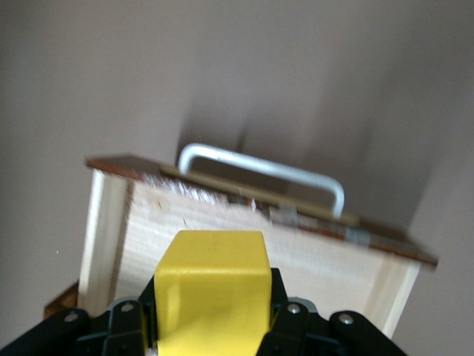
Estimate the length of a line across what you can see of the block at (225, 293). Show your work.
Physical span ≈ 5.0 cm
Edge pixels: (155, 293), (270, 293)
Span in the image = 270 - 155 = 115 px
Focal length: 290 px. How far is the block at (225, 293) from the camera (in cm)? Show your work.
Depth = focal length · physical span / span in the image = 290 · 5.0 / 115 = 12.6 cm
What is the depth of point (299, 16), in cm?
37.3
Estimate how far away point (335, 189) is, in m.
0.273
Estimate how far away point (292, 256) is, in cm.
32.4
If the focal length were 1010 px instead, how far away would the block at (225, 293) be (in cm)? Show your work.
Depth = focal length · physical span / span in the image = 1010 · 5.0 / 115 = 43.9 cm
